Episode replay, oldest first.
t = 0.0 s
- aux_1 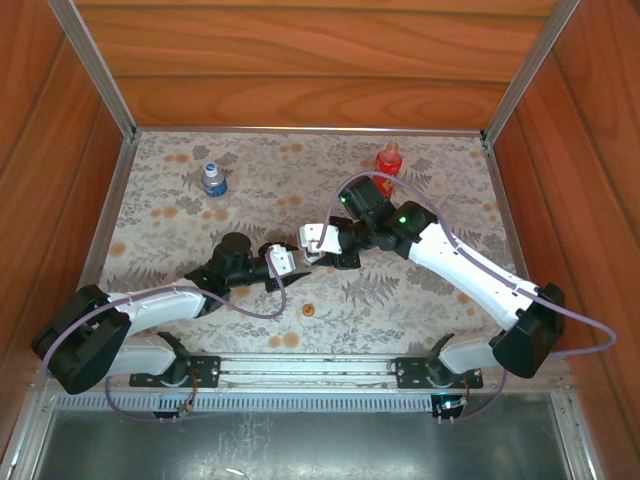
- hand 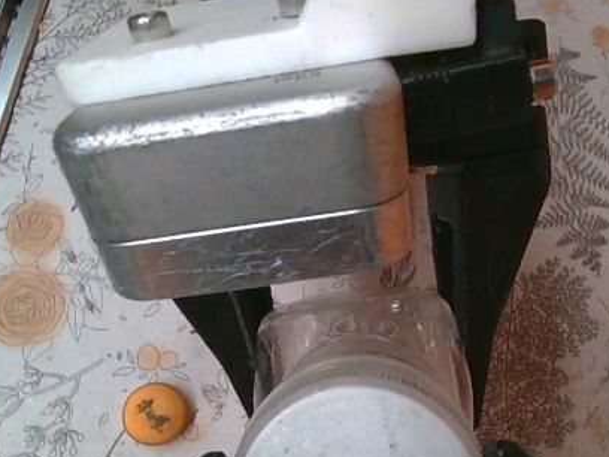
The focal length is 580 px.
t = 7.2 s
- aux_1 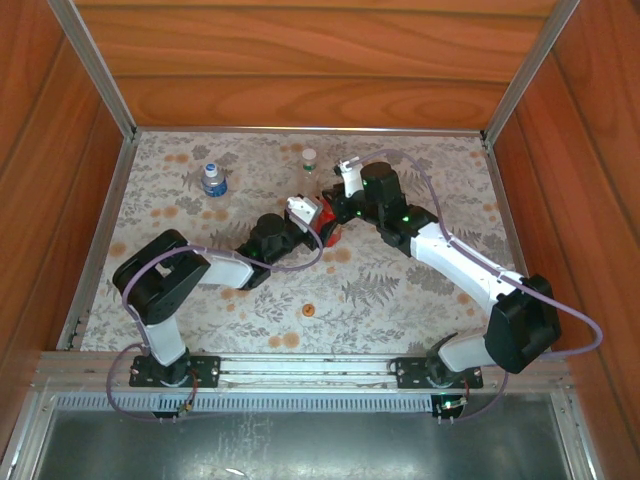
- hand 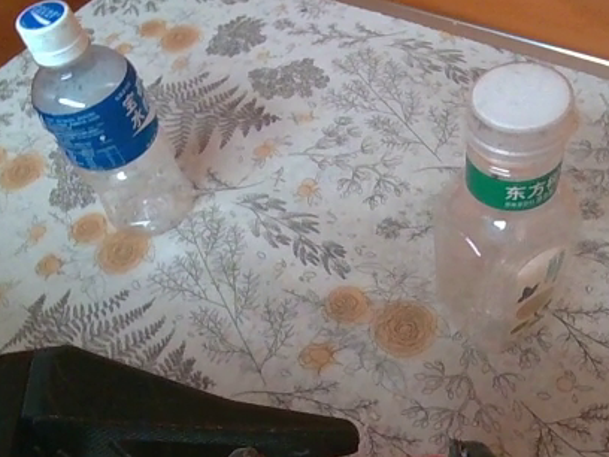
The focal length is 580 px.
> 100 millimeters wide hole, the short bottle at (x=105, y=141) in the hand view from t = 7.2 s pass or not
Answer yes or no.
Yes
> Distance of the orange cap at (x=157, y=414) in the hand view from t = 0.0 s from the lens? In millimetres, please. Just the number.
274
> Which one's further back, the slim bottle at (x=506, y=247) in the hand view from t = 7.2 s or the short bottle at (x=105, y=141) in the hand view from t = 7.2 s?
short bottle
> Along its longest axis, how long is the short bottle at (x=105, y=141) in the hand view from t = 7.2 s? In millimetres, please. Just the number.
161
